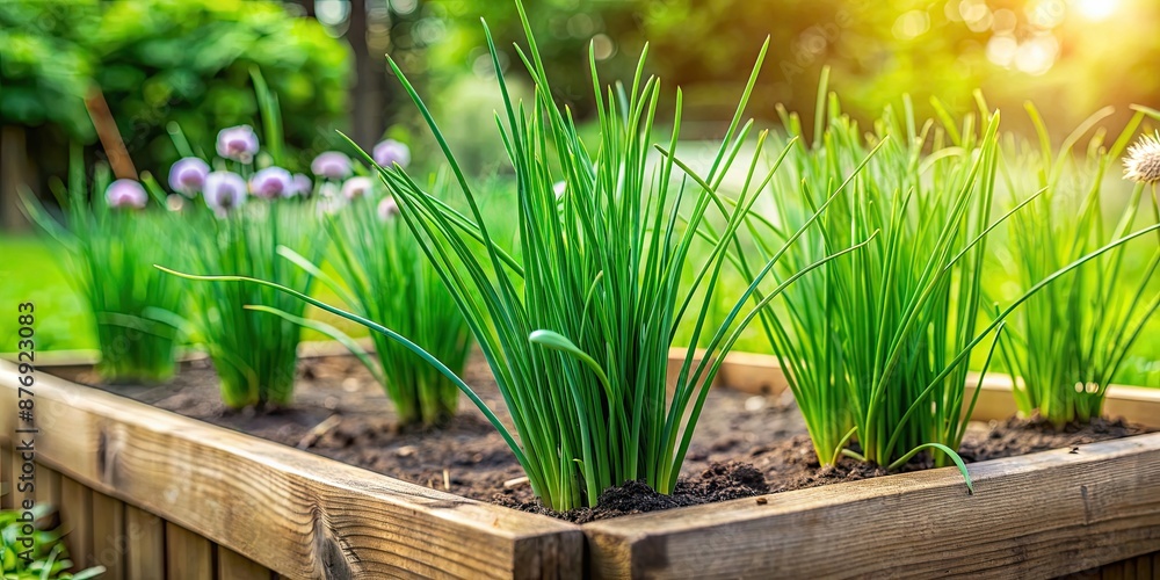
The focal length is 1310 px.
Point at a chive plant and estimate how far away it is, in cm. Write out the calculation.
Position in the image: (247, 249)
Edges: (254, 75), (254, 405)
Span in the image = 405 - 75 = 330 px
Physical span ≈ 37.0 cm
Distance from the camera = focal length · physical span / span in the image = 1310 · 37.0 / 330 = 146.9 cm
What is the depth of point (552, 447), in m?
0.916
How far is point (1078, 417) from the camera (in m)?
1.204
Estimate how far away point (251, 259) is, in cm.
145.6
